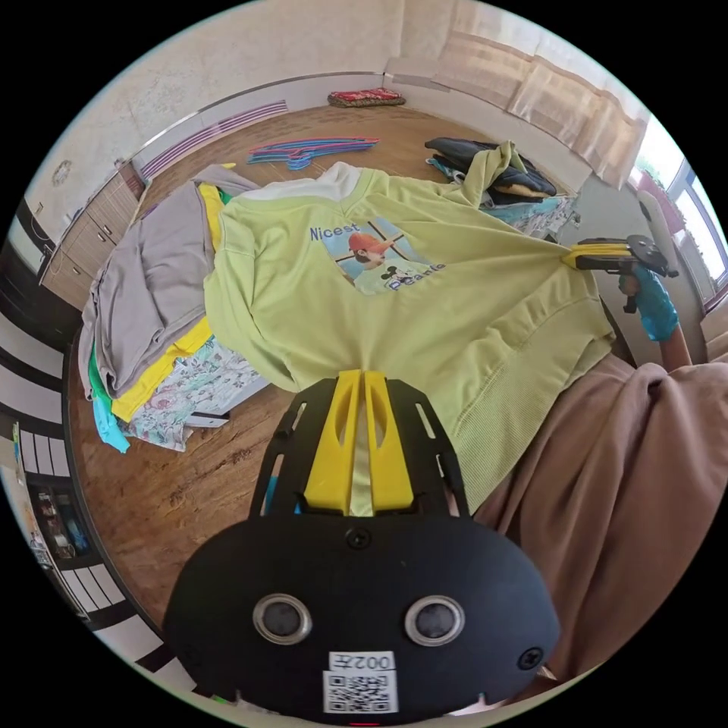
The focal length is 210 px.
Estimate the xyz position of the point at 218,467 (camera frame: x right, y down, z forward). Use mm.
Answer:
(-627, 406, 709)

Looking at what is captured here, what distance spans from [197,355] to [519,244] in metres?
0.603

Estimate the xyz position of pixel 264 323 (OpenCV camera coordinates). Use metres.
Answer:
(-0.140, -0.063, 0.265)

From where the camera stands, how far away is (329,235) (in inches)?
12.14

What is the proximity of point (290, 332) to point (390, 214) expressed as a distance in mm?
294

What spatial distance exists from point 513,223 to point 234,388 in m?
0.999

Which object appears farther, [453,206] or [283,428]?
[453,206]

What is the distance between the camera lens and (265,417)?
77.1 centimetres

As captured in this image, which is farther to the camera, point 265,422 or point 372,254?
point 265,422

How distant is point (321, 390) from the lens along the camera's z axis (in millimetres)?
104

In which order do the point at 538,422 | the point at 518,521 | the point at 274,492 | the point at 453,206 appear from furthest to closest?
the point at 453,206 → the point at 538,422 → the point at 518,521 → the point at 274,492

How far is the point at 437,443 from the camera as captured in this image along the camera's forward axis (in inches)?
3.08

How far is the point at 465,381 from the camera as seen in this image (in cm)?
20.0

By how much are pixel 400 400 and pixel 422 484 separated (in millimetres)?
42

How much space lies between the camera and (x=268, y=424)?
2.512 feet

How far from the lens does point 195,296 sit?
0.889 feet

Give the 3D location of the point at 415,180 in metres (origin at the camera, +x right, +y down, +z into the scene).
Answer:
(0.112, -0.446, 0.381)

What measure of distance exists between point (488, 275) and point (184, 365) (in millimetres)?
553

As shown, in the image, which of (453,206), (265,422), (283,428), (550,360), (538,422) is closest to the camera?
(283,428)

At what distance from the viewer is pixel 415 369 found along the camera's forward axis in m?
0.227

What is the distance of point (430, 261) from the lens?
318 millimetres

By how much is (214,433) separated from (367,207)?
0.958 metres

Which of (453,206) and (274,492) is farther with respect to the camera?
(453,206)
